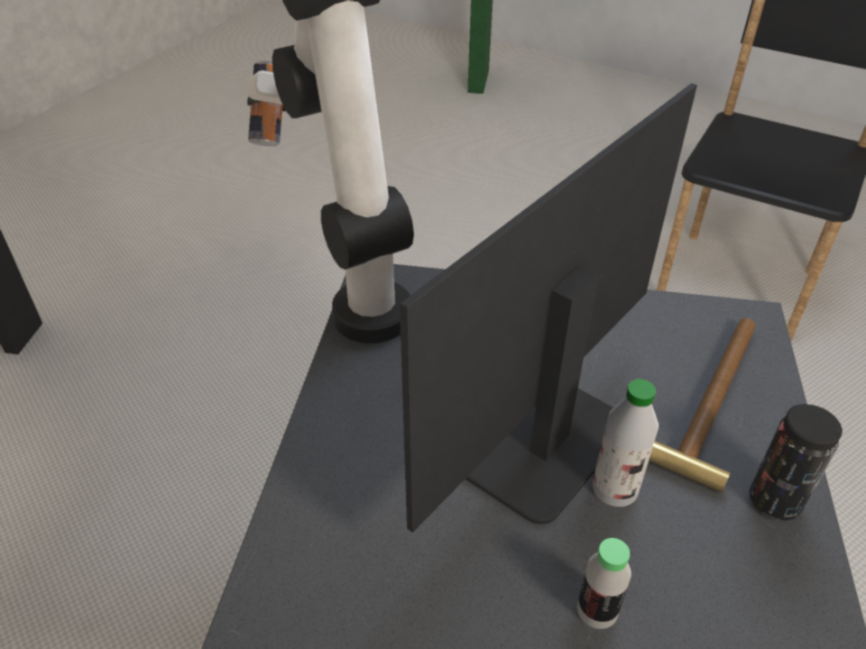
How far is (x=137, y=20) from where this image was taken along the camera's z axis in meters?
3.570

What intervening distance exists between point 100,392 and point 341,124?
57.19 inches

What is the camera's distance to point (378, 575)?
2.915 feet

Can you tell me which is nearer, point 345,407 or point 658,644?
point 658,644

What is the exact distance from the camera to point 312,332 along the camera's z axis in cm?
230.4

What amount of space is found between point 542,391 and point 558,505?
14.3 cm

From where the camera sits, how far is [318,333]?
2.301 meters

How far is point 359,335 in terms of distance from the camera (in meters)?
1.157

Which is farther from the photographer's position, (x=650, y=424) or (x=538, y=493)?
(x=538, y=493)

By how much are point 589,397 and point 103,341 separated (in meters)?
1.675

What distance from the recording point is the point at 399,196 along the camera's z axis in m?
1.076

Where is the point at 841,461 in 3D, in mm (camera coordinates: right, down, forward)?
(1023, 343, 1961)

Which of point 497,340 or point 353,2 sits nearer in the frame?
point 497,340

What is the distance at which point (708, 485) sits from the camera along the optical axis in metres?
0.970

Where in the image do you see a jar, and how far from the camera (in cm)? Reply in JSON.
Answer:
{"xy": [795, 461], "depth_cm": 87.1}

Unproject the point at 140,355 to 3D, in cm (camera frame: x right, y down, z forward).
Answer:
(-83.4, 8.9, 222.9)

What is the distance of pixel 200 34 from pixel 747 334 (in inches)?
138.95

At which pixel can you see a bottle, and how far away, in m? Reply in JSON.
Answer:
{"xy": [604, 584], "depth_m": 0.788}

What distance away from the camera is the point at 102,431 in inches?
79.62
